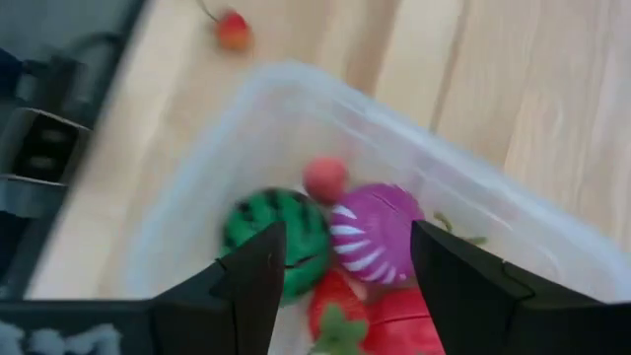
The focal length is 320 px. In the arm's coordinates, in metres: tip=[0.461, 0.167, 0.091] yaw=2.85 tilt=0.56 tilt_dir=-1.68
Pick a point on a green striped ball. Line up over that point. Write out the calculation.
Green striped ball: at (305, 235)
Spot straight below the gripper: (349, 235)
Error right in the image ≈ -0.021 m
Error up in the image ≈ 0.000 m
Image right, in the arm's axes = (cos(yaw), sin(yaw)) = (cos(2.85), sin(2.85)) = (-0.958, 0.287)
Image up, in the arm's axes = (-sin(yaw), cos(yaw)) = (-0.287, -0.958)
Move = error right · image right + error up · image up = -0.021 · (-0.958, 0.287) + 0.000 · (-0.287, -0.958) = (0.020, -0.006) m
New position = tip + move = (0.461, 0.167) + (0.020, -0.006) = (0.481, 0.161) m
Length of the move = √(0.020² + (-0.006)²) = 0.021 m
Already lined up (within 0.02 m)? 0.021 ≥ 0.02, so no
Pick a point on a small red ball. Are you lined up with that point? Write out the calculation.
Small red ball: at (323, 177)
Spot straight below the gripper: (349, 235)
Error right in the image ≈ -0.014 m
Error up in the image ≈ 0.032 m
Image right, in the arm's axes = (cos(yaw), sin(yaw)) = (cos(2.85), sin(2.85)) = (-0.958, 0.287)
Image up, in the arm's axes = (-sin(yaw), cos(yaw)) = (-0.287, -0.958)
Move = error right · image right + error up · image up = -0.014 · (-0.958, 0.287) + 0.032 · (-0.287, -0.958) = (0.004, -0.035) m
New position = tip + move = (0.461, 0.167) + (0.004, -0.035) = (0.465, 0.132) m
Length of the move = √(0.004² + (-0.035)²) = 0.035 m
Lined up (within 0.02 m)? 0.035 ≥ 0.02, so no
